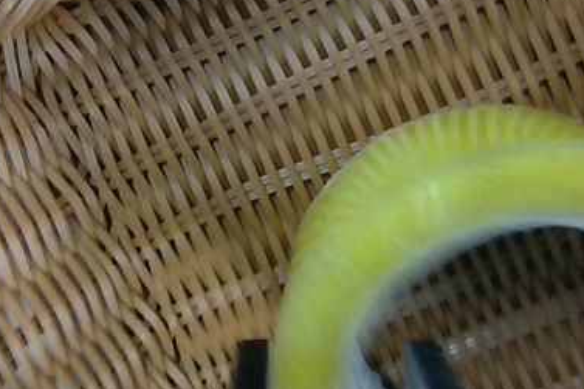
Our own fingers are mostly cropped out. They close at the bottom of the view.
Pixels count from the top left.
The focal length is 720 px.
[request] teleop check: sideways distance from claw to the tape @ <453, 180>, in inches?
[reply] For the tape @ <453, 180>: 0.9 inches right.
